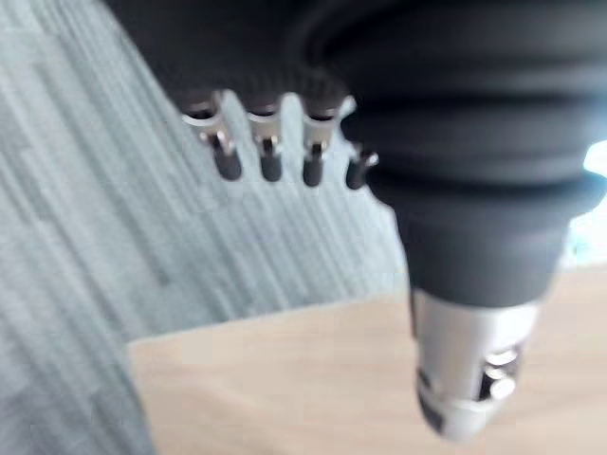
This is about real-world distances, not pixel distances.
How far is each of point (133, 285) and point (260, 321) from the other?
486mm

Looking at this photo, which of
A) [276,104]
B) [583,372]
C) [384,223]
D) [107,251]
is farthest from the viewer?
[384,223]

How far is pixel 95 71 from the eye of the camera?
0.699 m

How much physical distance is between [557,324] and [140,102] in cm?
93.7

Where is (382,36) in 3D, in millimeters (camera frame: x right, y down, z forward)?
(10, -27, 39)

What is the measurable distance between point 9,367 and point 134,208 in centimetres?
36.0

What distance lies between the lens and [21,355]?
17.87 inches

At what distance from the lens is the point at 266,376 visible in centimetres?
26.9

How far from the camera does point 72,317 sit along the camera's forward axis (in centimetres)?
52.1

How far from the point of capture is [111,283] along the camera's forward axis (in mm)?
586

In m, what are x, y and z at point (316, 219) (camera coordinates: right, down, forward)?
(0.021, -0.064, 1.220)

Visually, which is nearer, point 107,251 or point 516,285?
point 516,285

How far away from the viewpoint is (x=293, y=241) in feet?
3.497

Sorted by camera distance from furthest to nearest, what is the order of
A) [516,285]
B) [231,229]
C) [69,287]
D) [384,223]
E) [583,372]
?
1. [384,223]
2. [231,229]
3. [69,287]
4. [583,372]
5. [516,285]

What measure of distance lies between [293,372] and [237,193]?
0.761m

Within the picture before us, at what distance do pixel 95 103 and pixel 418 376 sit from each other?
0.877m

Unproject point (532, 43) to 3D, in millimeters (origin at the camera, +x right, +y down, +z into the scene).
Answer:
(23, -20, 30)

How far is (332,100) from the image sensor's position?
0.076 metres

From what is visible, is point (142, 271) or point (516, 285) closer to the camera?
point (516, 285)

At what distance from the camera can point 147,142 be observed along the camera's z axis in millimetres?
748

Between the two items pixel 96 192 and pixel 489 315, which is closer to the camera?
pixel 489 315

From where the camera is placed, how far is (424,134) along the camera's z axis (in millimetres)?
40

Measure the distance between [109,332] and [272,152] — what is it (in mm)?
601
